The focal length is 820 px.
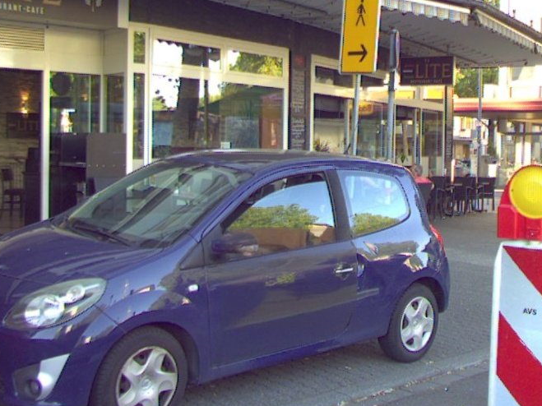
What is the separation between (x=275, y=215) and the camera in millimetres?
6937

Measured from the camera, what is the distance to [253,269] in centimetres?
490

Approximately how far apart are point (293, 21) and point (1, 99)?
6.41m

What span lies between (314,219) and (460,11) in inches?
297

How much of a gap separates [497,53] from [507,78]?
15.9 meters

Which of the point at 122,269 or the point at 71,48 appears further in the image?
the point at 71,48

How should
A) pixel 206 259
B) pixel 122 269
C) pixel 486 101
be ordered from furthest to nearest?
pixel 486 101 → pixel 206 259 → pixel 122 269

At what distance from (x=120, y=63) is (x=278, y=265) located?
6.76 m

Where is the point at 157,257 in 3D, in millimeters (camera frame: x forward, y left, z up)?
(4509, 622, -285)

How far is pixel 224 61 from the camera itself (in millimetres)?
12349

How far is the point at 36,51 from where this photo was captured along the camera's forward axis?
10804 mm

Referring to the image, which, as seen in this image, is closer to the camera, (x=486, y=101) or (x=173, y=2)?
(x=173, y=2)

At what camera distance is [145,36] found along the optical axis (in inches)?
435

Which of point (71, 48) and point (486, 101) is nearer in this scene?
point (71, 48)

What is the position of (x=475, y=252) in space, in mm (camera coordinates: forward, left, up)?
(11494, -2875, -668)

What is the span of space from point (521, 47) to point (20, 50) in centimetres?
1203

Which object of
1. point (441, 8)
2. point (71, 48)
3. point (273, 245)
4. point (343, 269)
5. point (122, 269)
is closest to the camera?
point (122, 269)

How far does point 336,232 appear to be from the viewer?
5.52m

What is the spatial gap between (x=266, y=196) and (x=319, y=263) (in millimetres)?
1749

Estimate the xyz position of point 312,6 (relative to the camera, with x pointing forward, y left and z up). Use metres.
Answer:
(12.66, -0.64, 2.97)

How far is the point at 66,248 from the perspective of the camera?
184 inches

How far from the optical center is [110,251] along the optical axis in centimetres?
451

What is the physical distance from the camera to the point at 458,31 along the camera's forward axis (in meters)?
15.9
